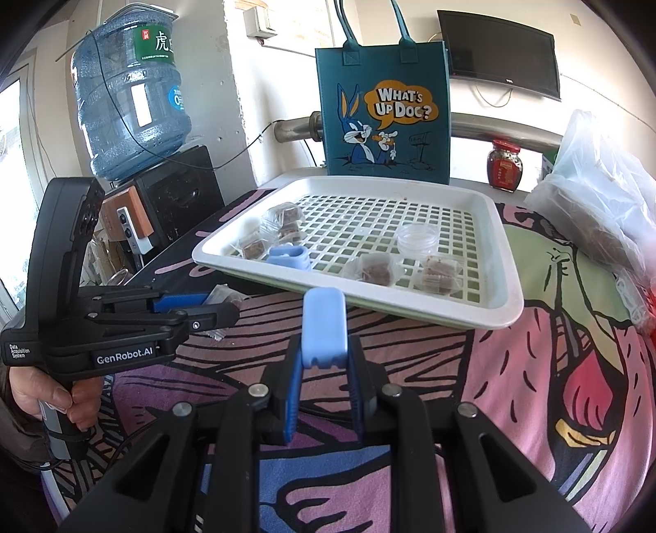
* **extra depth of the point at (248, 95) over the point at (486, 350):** 299 mm
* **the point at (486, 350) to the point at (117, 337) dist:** 232 mm
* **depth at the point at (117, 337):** 91 mm
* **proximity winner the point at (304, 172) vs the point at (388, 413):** the point at (388, 413)
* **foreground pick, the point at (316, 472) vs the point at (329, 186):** the point at (316, 472)
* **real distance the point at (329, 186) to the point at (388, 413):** 372 mm
